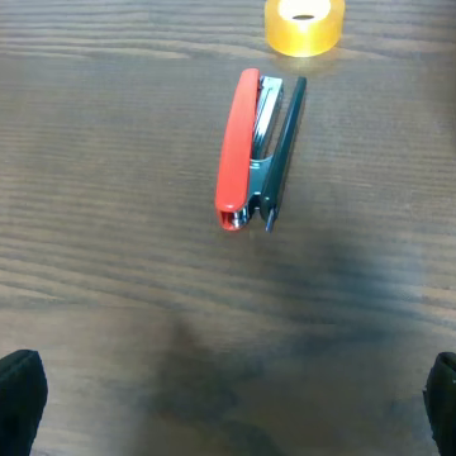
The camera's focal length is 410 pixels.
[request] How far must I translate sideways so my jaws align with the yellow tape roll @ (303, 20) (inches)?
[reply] Looks like 1.8 in right.
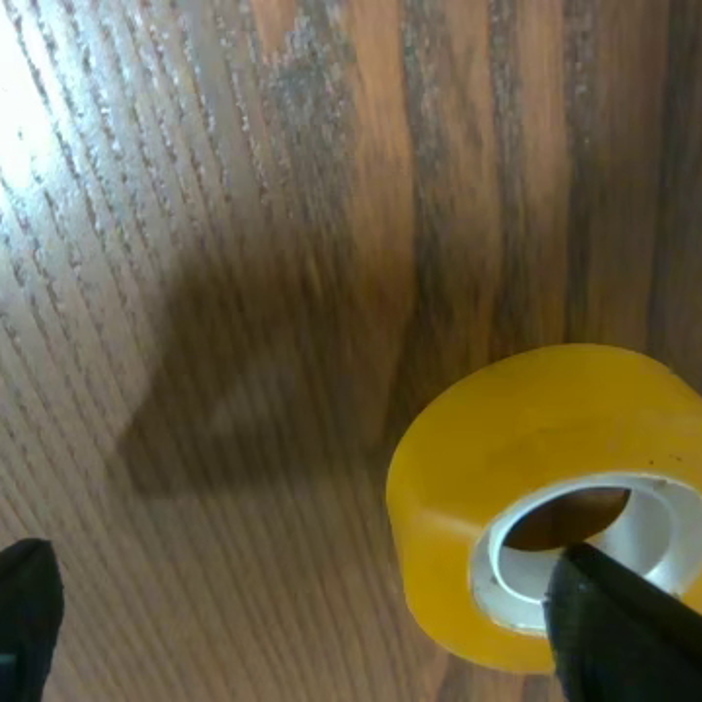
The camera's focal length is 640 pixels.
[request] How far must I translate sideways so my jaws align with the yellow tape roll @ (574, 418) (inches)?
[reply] Looks like 1.5 in right.
